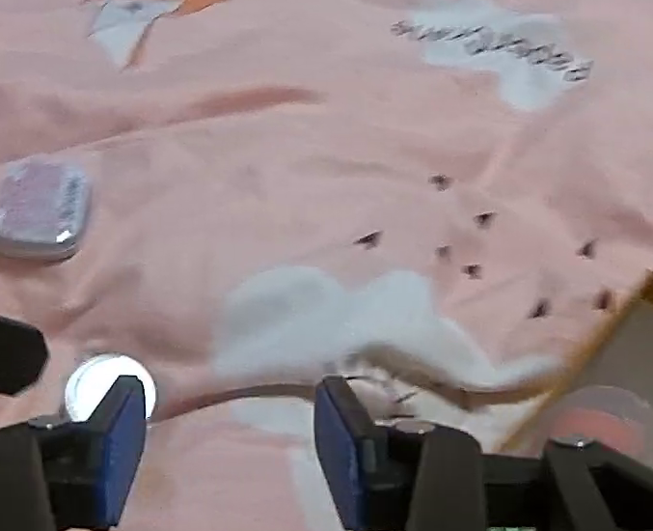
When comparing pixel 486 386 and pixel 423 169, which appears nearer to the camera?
pixel 486 386

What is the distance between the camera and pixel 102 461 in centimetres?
9.4

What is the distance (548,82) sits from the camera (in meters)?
0.547

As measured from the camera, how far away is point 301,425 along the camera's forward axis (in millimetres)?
317

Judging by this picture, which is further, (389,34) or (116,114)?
(389,34)

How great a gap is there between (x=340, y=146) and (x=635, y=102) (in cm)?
26.5

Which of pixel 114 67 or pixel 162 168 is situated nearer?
pixel 162 168

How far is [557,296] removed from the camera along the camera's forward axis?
1.234 ft

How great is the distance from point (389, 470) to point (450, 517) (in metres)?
0.025

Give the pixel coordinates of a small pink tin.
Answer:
(39, 210)

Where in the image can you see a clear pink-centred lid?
[607,419]

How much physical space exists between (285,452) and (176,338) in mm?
79

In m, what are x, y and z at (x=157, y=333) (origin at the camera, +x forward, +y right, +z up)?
(0.340, -0.080, -0.033)

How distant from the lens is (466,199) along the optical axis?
433mm

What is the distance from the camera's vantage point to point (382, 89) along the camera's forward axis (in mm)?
516

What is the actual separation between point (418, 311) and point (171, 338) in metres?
0.117

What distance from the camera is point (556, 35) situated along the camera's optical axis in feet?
1.850

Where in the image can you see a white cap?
(95, 382)

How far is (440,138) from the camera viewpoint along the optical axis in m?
0.498

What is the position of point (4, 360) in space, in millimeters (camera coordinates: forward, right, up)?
(157, -74, -23)
